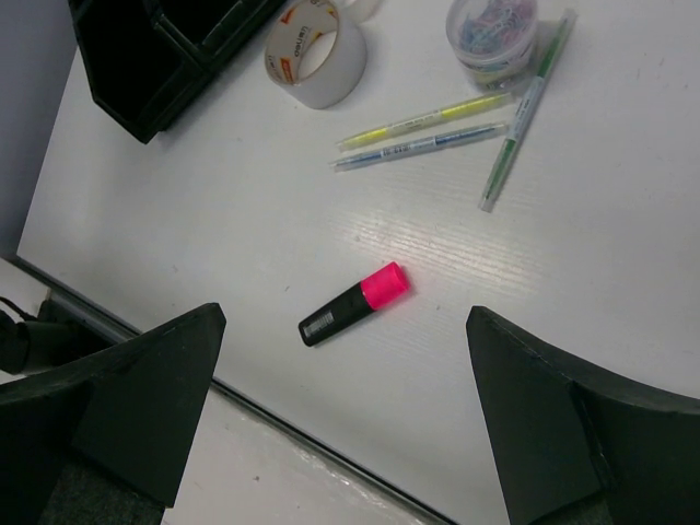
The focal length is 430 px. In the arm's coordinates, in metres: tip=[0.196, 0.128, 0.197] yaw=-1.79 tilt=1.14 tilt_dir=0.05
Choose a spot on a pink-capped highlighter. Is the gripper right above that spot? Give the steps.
Pink-capped highlighter: at (356, 303)
Spot straight below the gripper: (484, 329)
Offset right in the picture ~ -0.095 m
Offset up in the picture ~ 0.021 m
Picture right, in the arm's axes = (cos(yaw), sin(yaw)) = (cos(-1.79), sin(-1.79)) = (-0.217, -0.976)
Picture up, in the arm's axes = (-sin(yaw), cos(yaw)) = (0.976, -0.217)
Move = offset right * picture right + offset up * picture up = -0.095 * (-0.217, -0.976) + 0.021 * (0.976, -0.217) = (0.041, 0.088) m
New position = tip + move = (0.196, 0.128) + (0.041, 0.088) = (0.237, 0.216) m
Distance to move = sqrt(0.041**2 + 0.088**2) = 0.097 m
Lined up (within 0.02 m)? 0.097 >= 0.02, so no
